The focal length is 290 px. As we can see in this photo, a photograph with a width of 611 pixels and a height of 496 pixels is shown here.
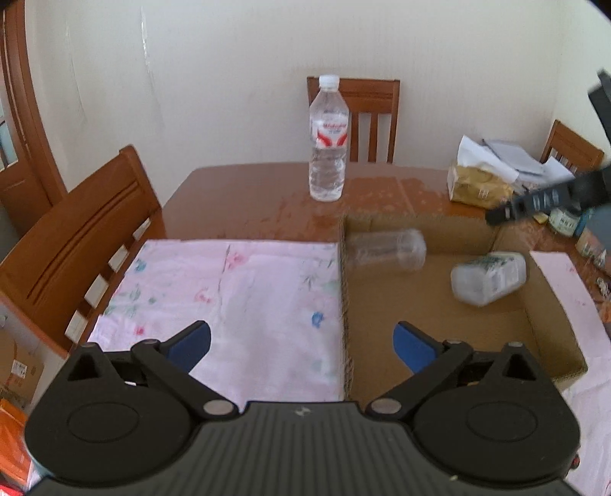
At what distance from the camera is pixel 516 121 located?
102.4 centimetres

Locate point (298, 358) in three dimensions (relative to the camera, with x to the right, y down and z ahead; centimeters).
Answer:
(-0.4, 10.6, 28.4)

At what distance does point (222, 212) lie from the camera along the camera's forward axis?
0.50 metres

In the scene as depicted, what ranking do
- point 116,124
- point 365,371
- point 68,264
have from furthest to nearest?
point 116,124 > point 68,264 > point 365,371

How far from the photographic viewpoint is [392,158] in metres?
1.17

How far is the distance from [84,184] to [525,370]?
590 millimetres

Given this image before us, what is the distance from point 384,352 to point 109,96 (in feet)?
5.32

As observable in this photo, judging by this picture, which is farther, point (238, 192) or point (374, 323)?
point (238, 192)

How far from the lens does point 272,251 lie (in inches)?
15.88

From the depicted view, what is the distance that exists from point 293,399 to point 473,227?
320mm

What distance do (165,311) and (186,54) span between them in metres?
1.20

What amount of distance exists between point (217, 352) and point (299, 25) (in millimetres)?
1207

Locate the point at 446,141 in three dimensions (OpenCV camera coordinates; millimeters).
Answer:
(696, -554, 1169)

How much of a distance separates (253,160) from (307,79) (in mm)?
472

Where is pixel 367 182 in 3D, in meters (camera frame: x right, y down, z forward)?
(0.134, -0.152, 0.562)

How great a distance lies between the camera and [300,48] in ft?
3.11

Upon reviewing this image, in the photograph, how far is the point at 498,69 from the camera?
2.860ft

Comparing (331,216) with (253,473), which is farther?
(331,216)

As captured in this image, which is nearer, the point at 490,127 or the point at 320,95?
the point at 320,95

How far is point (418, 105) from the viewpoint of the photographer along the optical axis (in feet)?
3.51

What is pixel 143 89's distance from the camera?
104.3 cm

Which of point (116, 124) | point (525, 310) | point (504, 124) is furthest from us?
point (116, 124)

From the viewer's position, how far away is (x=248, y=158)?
129.8 cm
